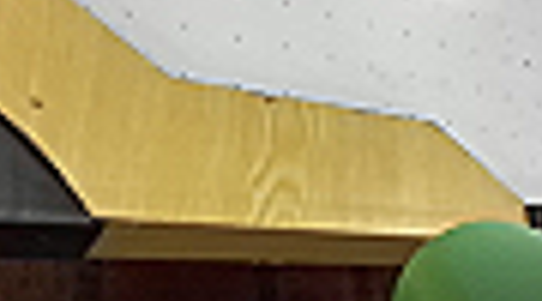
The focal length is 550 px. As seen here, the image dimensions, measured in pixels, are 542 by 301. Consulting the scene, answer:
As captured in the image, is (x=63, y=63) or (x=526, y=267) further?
(x=63, y=63)

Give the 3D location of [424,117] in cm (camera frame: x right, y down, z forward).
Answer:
(9.2, -2.0, 32.0)

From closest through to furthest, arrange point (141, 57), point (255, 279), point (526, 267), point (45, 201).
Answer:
point (526, 267)
point (45, 201)
point (141, 57)
point (255, 279)

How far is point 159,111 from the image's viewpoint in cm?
25.2

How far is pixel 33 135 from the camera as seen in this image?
231 mm

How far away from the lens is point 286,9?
30.6cm

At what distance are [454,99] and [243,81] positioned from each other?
5.45 inches

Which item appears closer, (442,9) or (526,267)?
(526,267)

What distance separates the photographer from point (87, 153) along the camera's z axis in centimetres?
23.6

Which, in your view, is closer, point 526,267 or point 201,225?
point 526,267

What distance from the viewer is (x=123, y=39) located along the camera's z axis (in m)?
0.263

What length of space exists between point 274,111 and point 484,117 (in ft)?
0.506

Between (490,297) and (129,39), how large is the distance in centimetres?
21.2

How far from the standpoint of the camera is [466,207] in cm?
29.8

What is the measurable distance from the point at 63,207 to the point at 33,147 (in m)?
0.027

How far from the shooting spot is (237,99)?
265mm

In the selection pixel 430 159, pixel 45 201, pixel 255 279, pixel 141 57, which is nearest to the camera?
pixel 45 201

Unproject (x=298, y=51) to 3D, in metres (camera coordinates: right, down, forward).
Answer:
(0.015, -0.054, 0.301)

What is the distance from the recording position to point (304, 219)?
0.257 m

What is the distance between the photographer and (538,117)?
1.199 feet

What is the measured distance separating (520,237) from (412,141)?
0.162 metres

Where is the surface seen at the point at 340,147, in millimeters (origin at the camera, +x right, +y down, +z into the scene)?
(36, -1, 279)

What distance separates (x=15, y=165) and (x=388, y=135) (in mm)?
177
